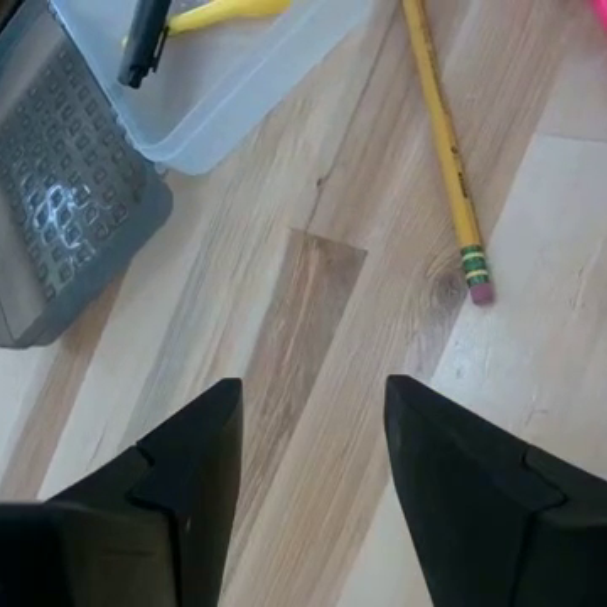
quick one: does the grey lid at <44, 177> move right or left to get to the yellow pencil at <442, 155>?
right
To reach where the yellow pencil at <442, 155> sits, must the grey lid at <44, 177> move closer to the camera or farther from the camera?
closer
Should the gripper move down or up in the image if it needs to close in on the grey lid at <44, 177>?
up
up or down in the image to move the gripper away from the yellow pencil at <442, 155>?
down
